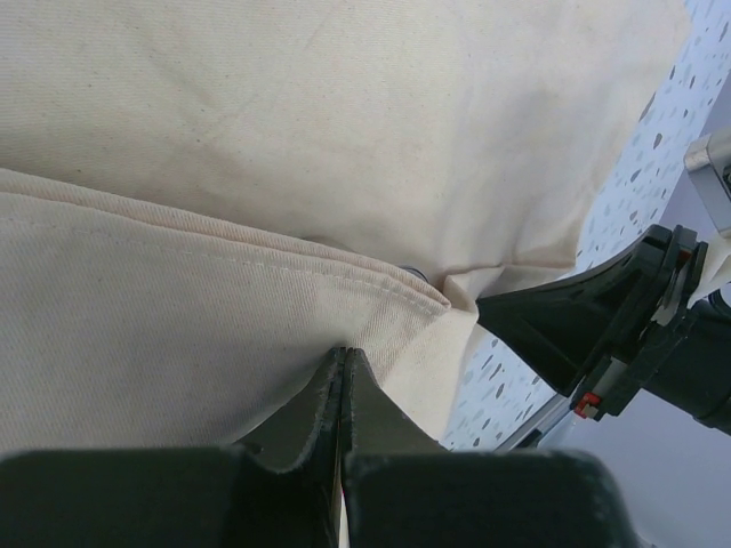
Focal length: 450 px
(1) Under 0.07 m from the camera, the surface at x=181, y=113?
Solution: no
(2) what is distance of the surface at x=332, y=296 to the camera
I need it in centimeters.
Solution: It's roughly 14.4 cm from the lens.
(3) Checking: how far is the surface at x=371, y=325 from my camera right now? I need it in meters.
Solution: The camera is 0.160 m from the surface at x=371, y=325.
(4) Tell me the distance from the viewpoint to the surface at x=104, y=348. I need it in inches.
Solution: Maybe 4.5 in.
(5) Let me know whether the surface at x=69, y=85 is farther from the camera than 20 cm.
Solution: no
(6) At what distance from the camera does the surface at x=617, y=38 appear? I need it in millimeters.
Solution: 272 mm from the camera.
